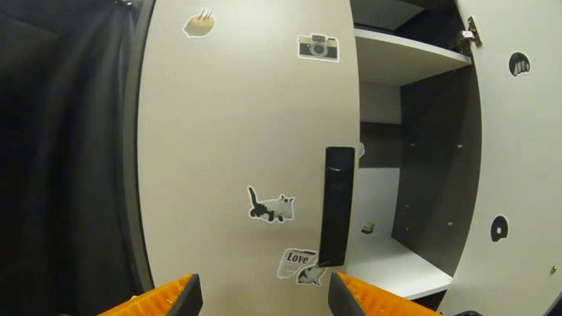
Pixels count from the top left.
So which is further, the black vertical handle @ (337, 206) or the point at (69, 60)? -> the point at (69, 60)
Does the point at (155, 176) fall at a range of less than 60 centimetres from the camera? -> yes
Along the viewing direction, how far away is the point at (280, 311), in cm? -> approx. 28.0 centimetres
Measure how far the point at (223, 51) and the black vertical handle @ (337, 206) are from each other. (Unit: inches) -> approx. 8.7 inches
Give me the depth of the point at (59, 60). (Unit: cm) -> approx. 48.8 centimetres
